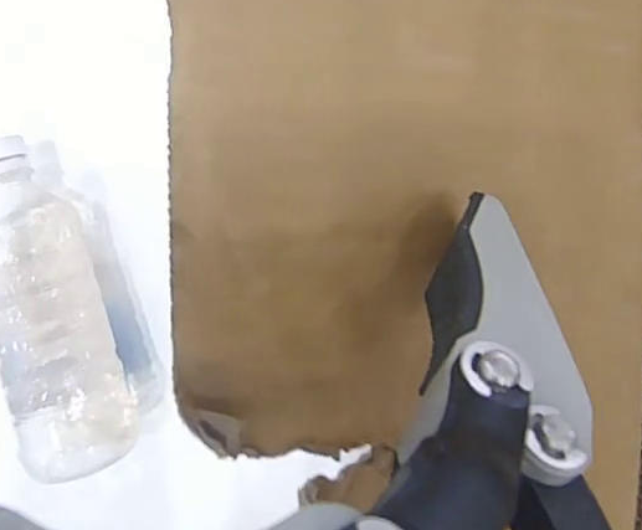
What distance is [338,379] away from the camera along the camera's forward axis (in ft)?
0.48

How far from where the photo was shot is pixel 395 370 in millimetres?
150

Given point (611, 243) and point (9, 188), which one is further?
point (9, 188)

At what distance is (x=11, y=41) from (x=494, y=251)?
0.31 meters

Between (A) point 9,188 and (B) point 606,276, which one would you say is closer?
(B) point 606,276

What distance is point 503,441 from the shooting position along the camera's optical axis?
8.7cm

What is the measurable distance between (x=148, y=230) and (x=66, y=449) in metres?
0.12

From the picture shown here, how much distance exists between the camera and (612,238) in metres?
0.15

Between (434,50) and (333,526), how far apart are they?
101 mm

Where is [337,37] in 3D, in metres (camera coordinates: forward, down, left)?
(0.128, -0.049, -0.004)

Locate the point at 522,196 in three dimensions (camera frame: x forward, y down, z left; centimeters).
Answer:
(14.5, -1.6, -4.4)

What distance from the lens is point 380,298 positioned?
0.465 feet

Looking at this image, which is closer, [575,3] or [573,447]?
[573,447]

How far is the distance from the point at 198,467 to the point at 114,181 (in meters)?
0.17

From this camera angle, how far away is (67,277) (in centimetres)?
29.9

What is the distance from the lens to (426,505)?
0.08 m

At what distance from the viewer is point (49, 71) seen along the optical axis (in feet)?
1.02
